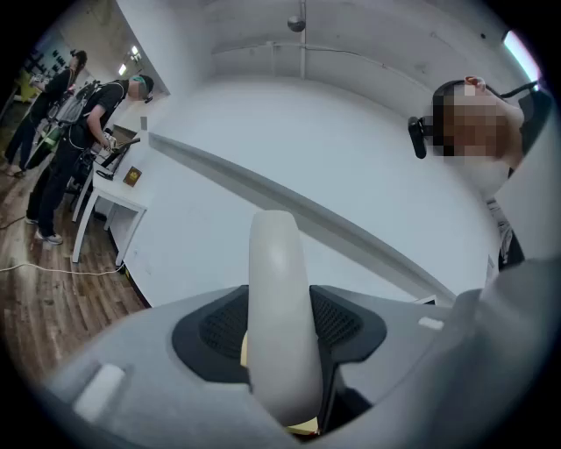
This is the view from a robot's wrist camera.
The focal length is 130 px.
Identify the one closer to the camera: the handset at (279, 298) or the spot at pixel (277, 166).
Pretty sure it's the handset at (279, 298).
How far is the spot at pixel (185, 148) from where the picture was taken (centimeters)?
112.1 centimeters, roughly.
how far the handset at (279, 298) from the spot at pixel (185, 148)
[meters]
The distance is about 1.679 meters.
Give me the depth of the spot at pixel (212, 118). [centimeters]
The depth is 107.9 centimeters.
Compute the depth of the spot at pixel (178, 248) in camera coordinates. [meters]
The spot at pixel (178, 248) sits about 0.917 meters away.
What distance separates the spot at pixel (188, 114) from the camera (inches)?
It's 47.1 inches away.
